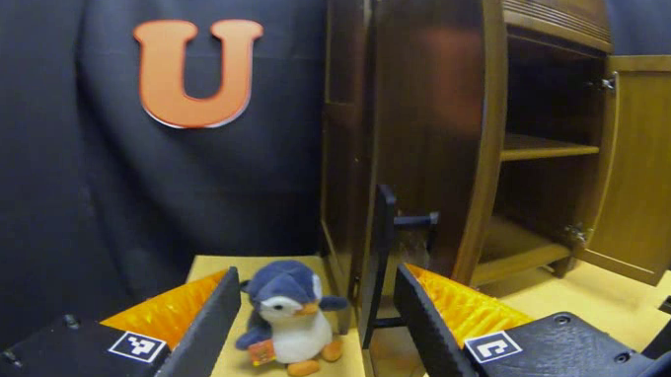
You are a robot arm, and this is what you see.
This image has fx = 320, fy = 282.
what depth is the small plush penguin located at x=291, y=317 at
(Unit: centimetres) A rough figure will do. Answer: Estimated at 37 centimetres.
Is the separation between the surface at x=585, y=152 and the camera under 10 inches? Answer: no
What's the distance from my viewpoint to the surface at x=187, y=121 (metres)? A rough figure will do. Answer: Approximately 0.66 metres.
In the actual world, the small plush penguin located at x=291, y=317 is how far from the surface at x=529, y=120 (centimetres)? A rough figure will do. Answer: Approximately 75 centimetres.
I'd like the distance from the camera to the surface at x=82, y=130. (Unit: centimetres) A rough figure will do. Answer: It's 56 centimetres away.
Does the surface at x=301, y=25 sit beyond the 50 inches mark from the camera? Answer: no
